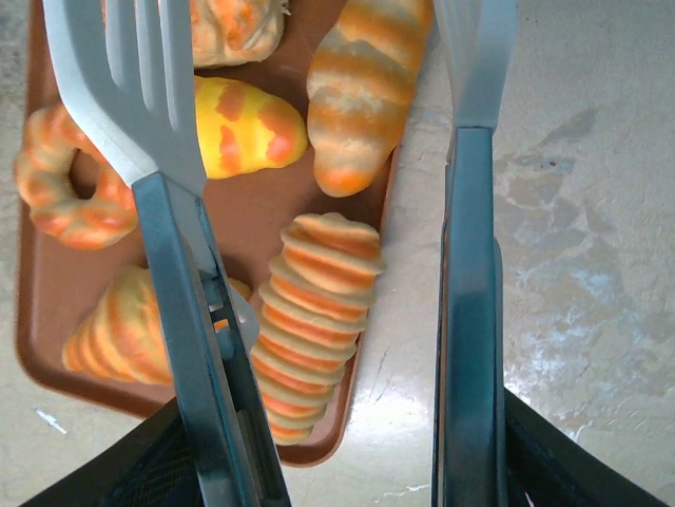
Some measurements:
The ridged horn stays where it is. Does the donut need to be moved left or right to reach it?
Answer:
right
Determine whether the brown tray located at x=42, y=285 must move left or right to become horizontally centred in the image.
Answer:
right
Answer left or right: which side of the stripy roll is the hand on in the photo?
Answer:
left
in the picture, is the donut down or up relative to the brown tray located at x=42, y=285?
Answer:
up
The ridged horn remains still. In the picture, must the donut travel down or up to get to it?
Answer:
down
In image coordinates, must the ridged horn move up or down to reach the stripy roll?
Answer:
up
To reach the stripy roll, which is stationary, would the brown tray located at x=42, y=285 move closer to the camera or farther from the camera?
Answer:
closer
